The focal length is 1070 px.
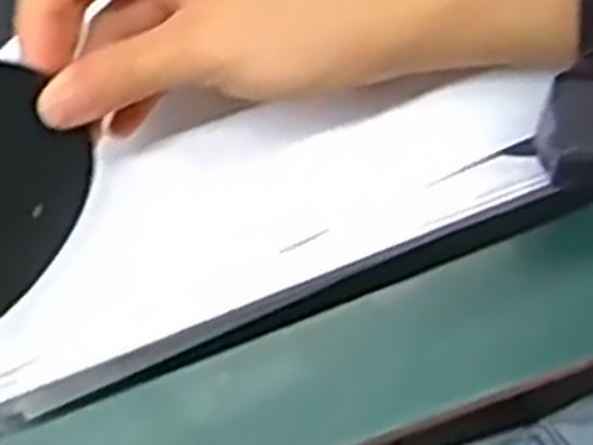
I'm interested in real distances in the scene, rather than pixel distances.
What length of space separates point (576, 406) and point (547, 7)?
0.298 metres

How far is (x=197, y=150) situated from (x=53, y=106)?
68mm

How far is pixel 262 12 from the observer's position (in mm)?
322

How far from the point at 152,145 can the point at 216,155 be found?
2.2cm

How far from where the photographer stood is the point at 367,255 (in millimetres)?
387

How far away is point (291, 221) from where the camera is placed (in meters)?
0.388

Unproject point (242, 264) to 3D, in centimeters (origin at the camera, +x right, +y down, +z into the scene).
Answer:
(-1.9, 1.5, 38.9)

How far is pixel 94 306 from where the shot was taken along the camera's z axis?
1.251 ft

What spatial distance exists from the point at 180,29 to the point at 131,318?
11.3 centimetres

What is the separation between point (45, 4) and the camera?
0.319 meters

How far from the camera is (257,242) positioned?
0.389 meters

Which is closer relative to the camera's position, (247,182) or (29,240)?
(29,240)

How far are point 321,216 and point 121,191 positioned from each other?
7.0 centimetres

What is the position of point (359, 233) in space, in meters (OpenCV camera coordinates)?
(0.023, 0.004, 0.388)

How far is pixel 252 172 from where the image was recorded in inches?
15.11

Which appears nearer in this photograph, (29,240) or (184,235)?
(29,240)

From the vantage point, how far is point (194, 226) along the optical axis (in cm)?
38.6

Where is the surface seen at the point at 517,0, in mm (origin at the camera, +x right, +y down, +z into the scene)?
(68, -69, 324)

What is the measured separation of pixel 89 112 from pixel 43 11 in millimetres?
32

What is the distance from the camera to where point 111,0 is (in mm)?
357
